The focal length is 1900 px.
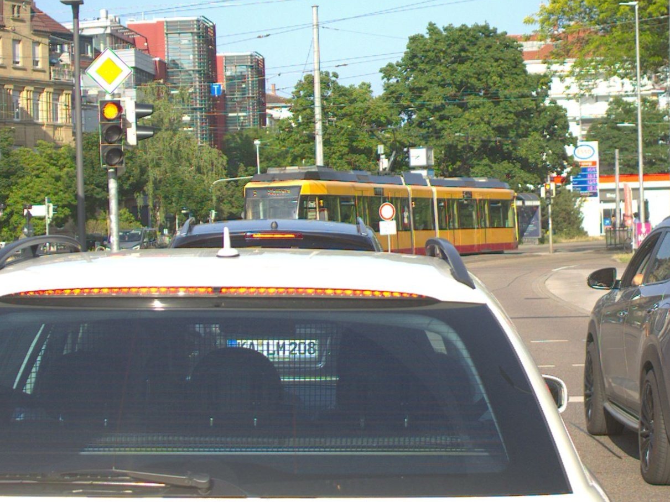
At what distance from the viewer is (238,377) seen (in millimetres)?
3633

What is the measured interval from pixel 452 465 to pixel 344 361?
29 centimetres

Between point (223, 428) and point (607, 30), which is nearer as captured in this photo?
point (223, 428)

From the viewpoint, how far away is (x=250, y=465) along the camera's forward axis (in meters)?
3.49

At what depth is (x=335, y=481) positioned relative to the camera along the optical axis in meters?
3.51

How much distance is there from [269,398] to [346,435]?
163 millimetres

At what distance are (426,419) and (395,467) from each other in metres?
0.48

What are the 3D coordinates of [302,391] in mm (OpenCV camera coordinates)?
(-61, 263, 3577)

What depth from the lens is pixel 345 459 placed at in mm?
3455

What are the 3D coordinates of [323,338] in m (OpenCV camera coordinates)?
(-0.02, 0.16, 3.59)

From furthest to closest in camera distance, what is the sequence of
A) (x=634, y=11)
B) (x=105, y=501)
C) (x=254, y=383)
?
(x=634, y=11) > (x=254, y=383) > (x=105, y=501)

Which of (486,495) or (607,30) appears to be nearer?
(486,495)

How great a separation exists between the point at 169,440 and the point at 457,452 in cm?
78

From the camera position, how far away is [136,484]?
344 centimetres

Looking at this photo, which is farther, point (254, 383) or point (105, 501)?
point (254, 383)

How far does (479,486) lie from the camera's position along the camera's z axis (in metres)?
3.38

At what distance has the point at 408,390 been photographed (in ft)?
11.8

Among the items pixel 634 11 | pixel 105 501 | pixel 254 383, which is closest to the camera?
pixel 105 501

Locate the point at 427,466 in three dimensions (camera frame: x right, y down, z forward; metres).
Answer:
(0.19, 0.44, 3.91)

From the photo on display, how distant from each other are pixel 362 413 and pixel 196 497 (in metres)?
0.36

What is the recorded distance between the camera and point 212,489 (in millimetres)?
3408

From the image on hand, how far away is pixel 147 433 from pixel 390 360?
1.61 feet

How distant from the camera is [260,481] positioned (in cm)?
343
